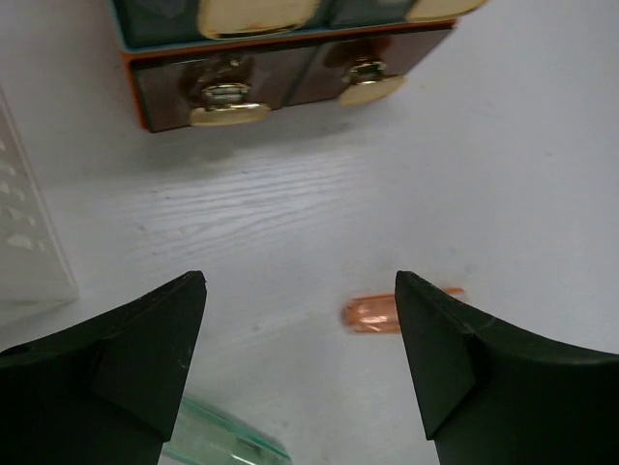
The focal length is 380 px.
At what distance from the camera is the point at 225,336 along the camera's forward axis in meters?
0.21

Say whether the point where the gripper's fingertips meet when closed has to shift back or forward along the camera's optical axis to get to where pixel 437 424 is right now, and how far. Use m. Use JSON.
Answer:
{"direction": "back", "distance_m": 0.049}

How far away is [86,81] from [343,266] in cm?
17.8

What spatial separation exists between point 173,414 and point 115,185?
133 millimetres

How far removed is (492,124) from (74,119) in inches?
11.02

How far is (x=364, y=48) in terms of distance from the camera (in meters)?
0.18

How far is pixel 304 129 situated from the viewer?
239 mm

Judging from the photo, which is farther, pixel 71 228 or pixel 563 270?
pixel 563 270

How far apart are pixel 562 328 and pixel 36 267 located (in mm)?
335

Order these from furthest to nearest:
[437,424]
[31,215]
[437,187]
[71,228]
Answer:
1. [437,187]
2. [71,228]
3. [31,215]
4. [437,424]

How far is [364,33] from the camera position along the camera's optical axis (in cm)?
17.1

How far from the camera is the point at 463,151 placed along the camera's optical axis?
27.6 cm

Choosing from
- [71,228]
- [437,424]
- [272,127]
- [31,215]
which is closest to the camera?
[437,424]

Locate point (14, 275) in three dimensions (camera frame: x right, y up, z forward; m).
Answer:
(-0.102, -0.013, 0.128)

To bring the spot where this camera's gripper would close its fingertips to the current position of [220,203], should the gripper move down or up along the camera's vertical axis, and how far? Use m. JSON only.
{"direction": "up", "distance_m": 0.036}

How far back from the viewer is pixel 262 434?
20.8 centimetres

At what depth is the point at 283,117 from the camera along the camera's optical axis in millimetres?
235

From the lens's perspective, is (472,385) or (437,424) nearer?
(472,385)

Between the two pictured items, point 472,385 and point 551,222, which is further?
point 551,222

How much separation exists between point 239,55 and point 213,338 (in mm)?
142

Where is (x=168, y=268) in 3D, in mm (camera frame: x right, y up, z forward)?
(-78, -17, 204)

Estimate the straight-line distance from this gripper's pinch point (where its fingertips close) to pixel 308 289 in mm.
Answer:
79

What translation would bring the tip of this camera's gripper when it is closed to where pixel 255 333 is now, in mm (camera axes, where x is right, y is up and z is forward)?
(-26, -38, 65)

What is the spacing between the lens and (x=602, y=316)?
0.984 ft

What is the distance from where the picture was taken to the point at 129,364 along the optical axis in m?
0.09

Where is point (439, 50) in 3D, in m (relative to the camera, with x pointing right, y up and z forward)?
(0.095, 0.139, 0.280)

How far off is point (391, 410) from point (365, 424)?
0.02 meters
